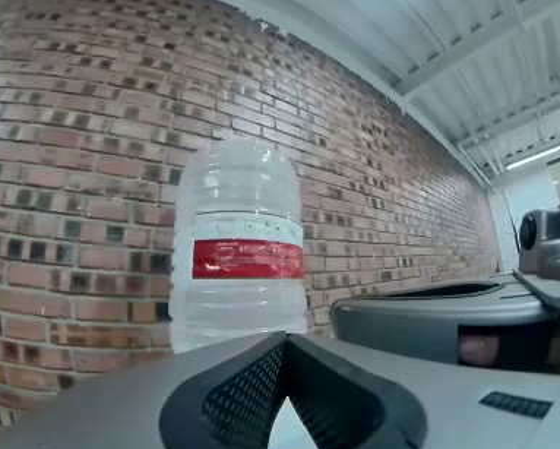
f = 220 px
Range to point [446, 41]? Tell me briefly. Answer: 122 cm from the camera.
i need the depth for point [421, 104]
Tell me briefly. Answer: That's 187 cm.
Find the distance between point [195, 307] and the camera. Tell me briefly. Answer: About 28 cm from the camera.
